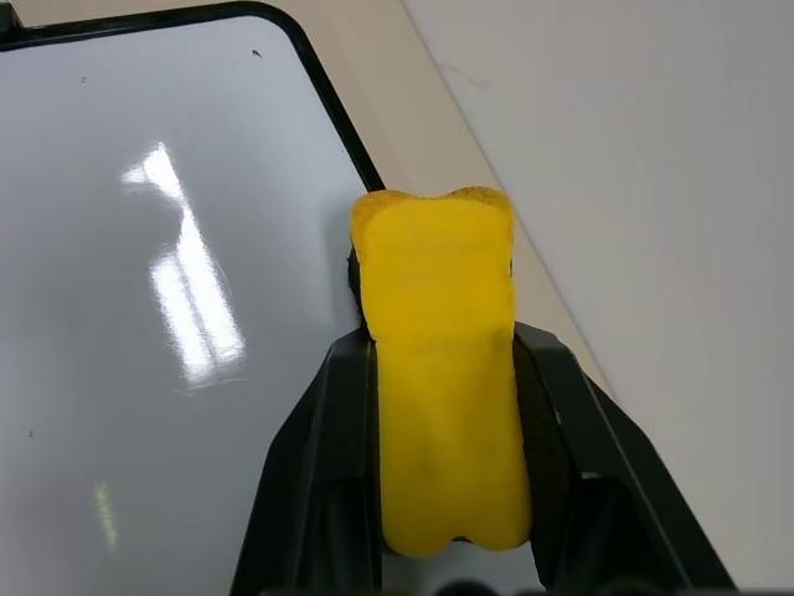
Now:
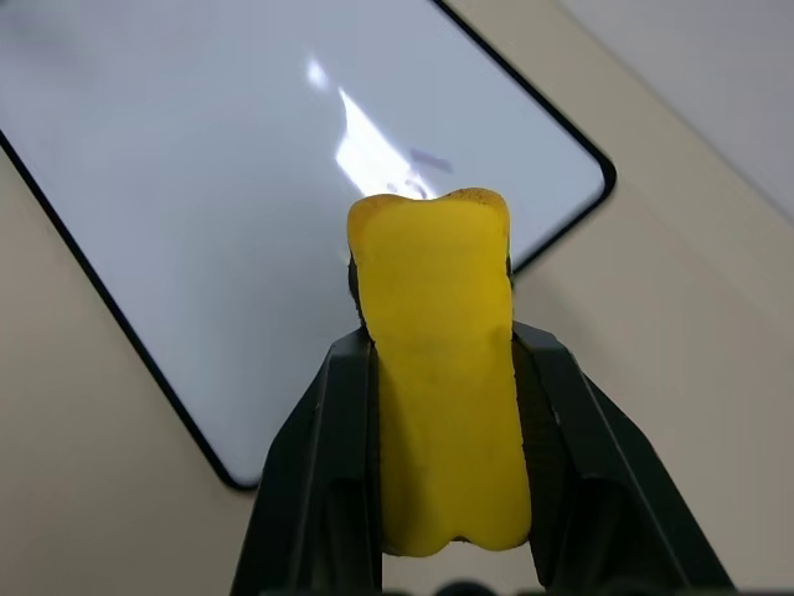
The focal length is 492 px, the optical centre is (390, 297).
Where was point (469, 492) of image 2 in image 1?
moved
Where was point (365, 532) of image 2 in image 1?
on the gripper
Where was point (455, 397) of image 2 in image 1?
moved
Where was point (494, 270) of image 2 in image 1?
moved
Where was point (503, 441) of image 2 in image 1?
moved
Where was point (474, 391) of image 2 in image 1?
moved
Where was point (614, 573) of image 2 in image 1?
on the gripper
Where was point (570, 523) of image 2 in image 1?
on the gripper
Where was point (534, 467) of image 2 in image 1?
on the gripper
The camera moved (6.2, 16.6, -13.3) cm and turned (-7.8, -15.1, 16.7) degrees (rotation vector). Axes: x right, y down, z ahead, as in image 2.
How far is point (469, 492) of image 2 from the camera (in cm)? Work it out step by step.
In image 1: it moved, so can't triangulate
Depth by eye ≈ 7.6 cm
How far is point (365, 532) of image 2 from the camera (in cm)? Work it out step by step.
In image 1: it moves with the camera, so can't triangulate
Depth by eye ≈ 6.2 cm
